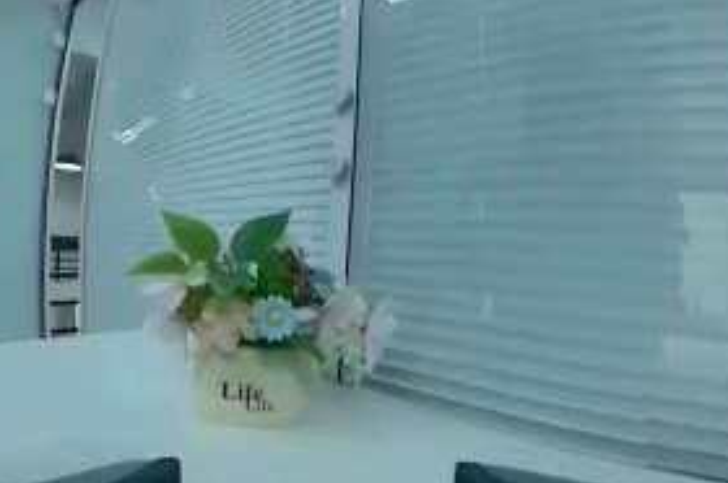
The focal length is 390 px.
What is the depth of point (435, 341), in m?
0.437
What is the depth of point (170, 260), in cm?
29.3
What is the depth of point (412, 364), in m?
0.457
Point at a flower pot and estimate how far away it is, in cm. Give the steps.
Location: (253, 390)
Edges: (196, 386), (313, 386)
Apparent size = 313 - 196 = 117 px
Physical size ≈ 11.2 cm
Distance from the camera = focal length × physical size / apparent size = 390 × 11.2 / 117 = 37.3 cm
